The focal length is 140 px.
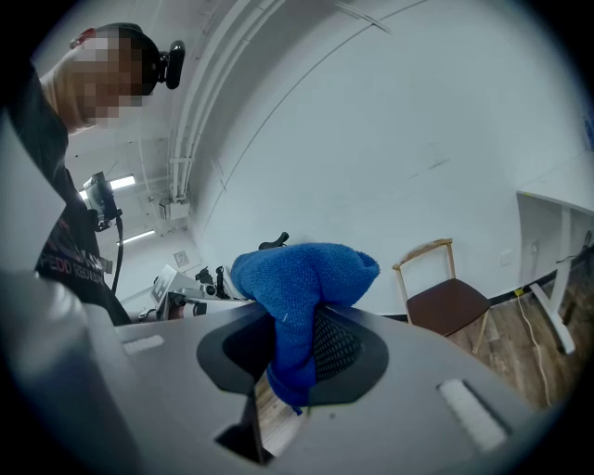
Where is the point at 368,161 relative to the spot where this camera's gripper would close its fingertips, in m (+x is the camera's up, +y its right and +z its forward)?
(0.525, 0.461, 0.682)

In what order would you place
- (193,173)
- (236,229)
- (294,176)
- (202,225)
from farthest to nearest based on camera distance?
(202,225) > (193,173) > (236,229) > (294,176)

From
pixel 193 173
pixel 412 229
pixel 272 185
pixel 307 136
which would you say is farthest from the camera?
pixel 193 173

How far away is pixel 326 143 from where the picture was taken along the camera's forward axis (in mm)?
906

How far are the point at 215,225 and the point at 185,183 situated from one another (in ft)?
3.435

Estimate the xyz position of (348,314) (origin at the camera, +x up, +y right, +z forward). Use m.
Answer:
(-0.050, 0.032, 0.079)

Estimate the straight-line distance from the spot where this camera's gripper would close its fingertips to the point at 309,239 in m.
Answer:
1.212

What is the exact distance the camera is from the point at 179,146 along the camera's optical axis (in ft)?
4.488

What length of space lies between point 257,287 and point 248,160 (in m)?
1.735

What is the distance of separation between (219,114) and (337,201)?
7.119 feet

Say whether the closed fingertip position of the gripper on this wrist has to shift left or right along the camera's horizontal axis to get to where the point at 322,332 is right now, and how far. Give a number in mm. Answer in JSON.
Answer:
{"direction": "right", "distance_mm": 24}

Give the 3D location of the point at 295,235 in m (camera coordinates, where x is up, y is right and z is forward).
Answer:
(-0.001, -0.019, 1.406)

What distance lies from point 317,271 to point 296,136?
125.5 centimetres

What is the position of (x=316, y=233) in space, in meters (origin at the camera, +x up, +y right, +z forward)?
(0.015, 0.173, 1.236)

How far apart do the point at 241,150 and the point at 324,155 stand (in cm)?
110.1

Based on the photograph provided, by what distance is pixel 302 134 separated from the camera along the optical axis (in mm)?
990

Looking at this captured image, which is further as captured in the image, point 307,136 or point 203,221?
point 203,221

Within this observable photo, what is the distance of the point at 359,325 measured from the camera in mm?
67

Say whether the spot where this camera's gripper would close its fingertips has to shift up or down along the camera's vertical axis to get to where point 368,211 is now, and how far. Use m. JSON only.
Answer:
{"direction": "up", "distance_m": 0.218}

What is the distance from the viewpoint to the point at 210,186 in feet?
7.571

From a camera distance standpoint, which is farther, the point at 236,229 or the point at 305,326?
the point at 236,229

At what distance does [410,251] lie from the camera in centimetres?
69.2

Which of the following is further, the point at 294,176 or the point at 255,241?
the point at 255,241

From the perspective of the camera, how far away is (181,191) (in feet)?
7.736

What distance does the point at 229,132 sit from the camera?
1505mm

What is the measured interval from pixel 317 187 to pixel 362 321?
110.0cm

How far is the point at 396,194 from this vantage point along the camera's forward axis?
748 mm
